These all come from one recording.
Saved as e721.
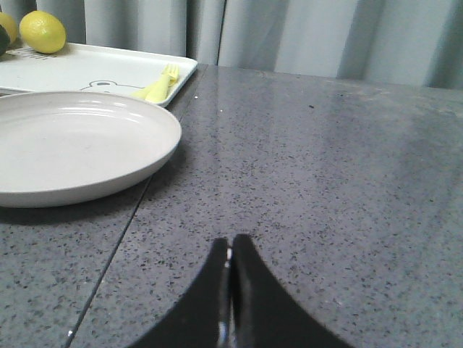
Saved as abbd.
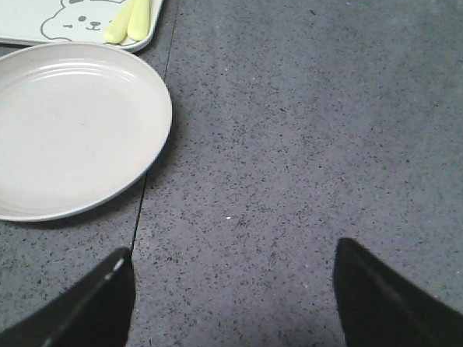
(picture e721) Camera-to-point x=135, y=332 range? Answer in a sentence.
The scene depth at point x=135, y=332 is 168 mm.
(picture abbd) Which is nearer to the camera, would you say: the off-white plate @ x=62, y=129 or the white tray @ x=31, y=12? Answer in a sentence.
Looking at the off-white plate @ x=62, y=129 and the white tray @ x=31, y=12, what sits nearer the lens is the off-white plate.
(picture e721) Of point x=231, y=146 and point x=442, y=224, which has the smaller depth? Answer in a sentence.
Looking at point x=231, y=146 and point x=442, y=224, the camera sits closer to point x=442, y=224.
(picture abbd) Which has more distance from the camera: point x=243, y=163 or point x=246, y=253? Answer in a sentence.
For point x=246, y=253 versus point x=243, y=163, the deeper object is point x=243, y=163.
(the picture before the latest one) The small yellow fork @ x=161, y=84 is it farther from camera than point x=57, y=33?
no
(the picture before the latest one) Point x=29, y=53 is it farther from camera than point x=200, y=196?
yes
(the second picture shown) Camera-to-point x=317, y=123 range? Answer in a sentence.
Seen from the camera, point x=317, y=123 lies at a depth of 375 mm.
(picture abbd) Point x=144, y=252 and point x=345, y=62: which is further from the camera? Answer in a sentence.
When point x=144, y=252 and point x=345, y=62 are compared by camera distance, the farther is point x=345, y=62.
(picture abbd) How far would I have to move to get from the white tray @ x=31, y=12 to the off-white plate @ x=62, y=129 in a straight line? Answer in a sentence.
The distance separating the white tray @ x=31, y=12 and the off-white plate @ x=62, y=129 is roughly 190 mm.
